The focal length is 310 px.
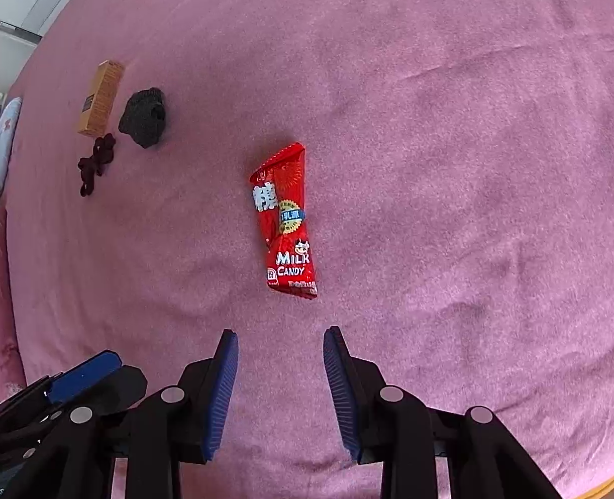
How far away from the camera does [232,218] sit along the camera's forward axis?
0.253 metres

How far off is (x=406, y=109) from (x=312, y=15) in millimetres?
146

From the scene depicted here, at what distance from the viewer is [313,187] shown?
228mm

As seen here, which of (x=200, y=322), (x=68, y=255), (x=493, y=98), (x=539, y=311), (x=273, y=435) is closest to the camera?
(x=539, y=311)

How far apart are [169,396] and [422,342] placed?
6.37 inches

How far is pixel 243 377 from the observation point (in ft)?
0.766

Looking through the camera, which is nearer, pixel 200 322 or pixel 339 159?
pixel 339 159

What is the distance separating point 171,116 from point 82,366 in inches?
10.80

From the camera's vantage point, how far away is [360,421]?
0.072 metres

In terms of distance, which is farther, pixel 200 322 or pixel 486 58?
pixel 200 322

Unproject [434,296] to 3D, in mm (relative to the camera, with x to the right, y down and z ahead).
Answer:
(83, 30, 186)

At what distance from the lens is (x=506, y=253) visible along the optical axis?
169 mm

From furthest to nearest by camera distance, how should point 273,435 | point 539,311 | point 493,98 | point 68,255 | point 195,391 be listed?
point 68,255
point 273,435
point 493,98
point 539,311
point 195,391

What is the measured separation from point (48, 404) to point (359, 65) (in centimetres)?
33.6

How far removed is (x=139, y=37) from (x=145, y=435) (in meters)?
0.556

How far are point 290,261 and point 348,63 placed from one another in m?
0.169

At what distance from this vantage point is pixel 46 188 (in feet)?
1.535

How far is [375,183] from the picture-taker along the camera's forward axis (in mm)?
210

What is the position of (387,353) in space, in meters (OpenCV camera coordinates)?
(0.055, 0.069, 0.193)

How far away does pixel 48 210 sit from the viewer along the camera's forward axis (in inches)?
17.87

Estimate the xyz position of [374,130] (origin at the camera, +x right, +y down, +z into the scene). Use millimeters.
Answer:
(50, -86, 210)

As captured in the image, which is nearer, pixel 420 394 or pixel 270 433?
pixel 420 394

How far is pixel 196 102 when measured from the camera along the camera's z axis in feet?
0.942
